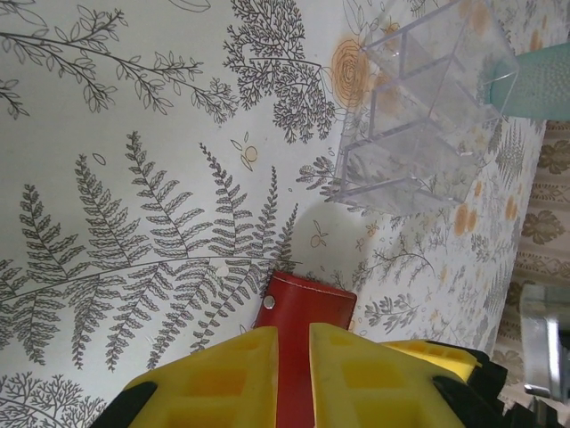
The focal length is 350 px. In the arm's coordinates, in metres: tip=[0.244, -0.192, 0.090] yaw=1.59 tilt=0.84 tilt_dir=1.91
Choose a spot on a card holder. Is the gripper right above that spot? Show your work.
Card holder: at (307, 303)
Spot straight below the gripper: (162, 272)
Error right in the image ≈ 0.069 m
Error up in the image ≈ -0.033 m
Image right, in the arm's axes = (cos(yaw), sin(yaw)) = (cos(1.59), sin(1.59)) = (-0.019, 1.000)
Image up, in the arm's axes = (-sin(yaw), cos(yaw)) = (-1.000, -0.019)
Move = error right * image right + error up * image up = 0.069 * (-0.019, 1.000) + (-0.033) * (-1.000, -0.019) = (0.032, 0.070) m
Goal = tip + move = (0.244, -0.192) + (0.032, 0.070) = (0.276, -0.122) m
Length of the move = sqrt(0.032^2 + 0.070^2) = 0.077 m
Lined up (within 0.02 m)? 0.077 >= 0.02, so no
